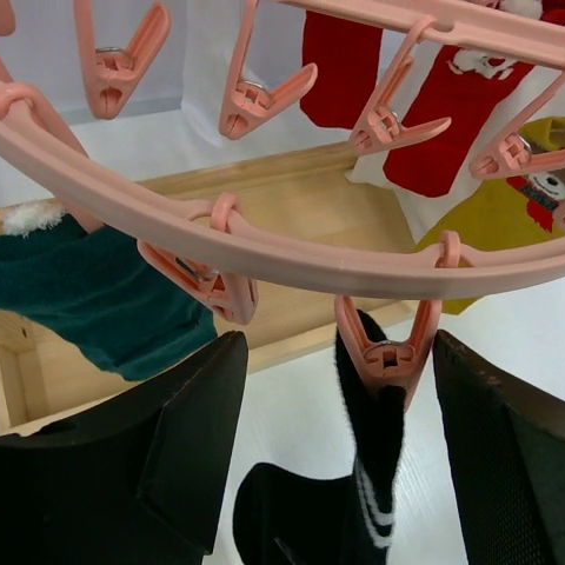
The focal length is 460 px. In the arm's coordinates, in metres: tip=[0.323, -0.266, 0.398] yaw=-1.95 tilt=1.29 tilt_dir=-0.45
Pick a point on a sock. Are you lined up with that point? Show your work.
Sock: at (293, 532)
Spot straight below the gripper: (335, 342)
Offset right in the image ≈ 0.016 m (as if seen from straight overhead; perspective puts the point's pixel left of the landing spot)
Offset up in the image ≈ -0.071 m
Image right, in the arm's axes = (cos(yaw), sin(yaw)) = (cos(-1.95), sin(-1.95)) = (-0.370, -0.929)
Image up, in the arm's axes = (-sin(yaw), cos(yaw)) = (0.929, -0.370)
Move = offset right × image right + offset up × image up = 0.016 × (-0.370, -0.929) + (-0.071) × (0.929, -0.370) = (-0.072, 0.011) m
New position = tip + move = (0.323, -0.266) + (-0.072, 0.011) = (0.251, -0.255) m
Length of the move = √((-0.072)² + 0.011²) = 0.073 m
Lined up (within 0.02 m)? 0.073 ≥ 0.02, so no
